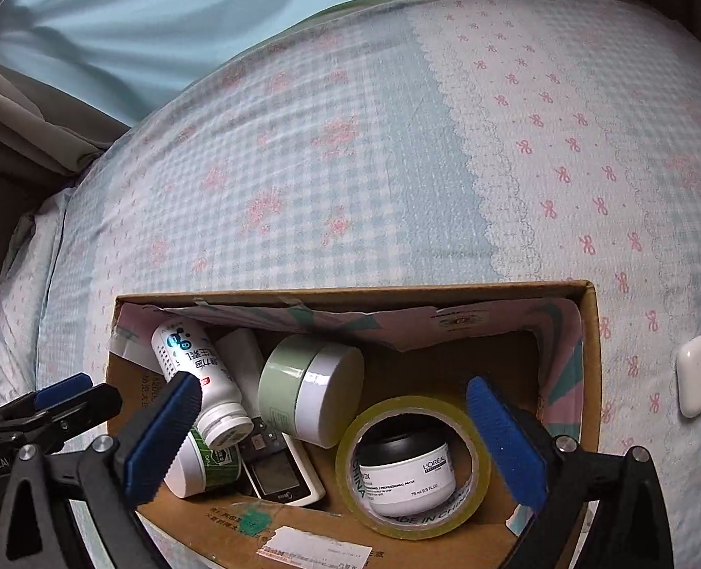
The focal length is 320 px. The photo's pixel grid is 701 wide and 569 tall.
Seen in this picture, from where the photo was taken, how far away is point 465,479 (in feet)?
0.507

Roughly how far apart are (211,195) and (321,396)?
29.3 centimetres

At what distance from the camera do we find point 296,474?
0.669 feet

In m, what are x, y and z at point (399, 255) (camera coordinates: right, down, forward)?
(0.037, -0.022, 0.238)

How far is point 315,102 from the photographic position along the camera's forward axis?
32.4cm

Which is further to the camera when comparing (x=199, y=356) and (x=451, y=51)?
(x=451, y=51)

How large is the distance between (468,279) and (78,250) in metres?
0.740

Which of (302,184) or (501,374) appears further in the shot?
(302,184)

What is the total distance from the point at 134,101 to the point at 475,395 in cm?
113.8

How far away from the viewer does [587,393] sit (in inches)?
3.68

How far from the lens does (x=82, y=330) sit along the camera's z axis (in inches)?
16.15

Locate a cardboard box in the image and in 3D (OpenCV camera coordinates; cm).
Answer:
[434, 547], at (5.5, 16.2, 13.9)

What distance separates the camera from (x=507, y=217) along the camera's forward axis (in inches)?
8.47

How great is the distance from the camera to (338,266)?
25.6 centimetres

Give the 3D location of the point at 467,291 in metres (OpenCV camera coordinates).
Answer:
(0.047, 0.003, 0.119)

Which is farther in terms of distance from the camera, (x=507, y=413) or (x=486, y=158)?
(x=486, y=158)

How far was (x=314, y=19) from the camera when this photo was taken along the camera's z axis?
396 millimetres

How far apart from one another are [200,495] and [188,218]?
31.4cm

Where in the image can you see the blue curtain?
[208,23]
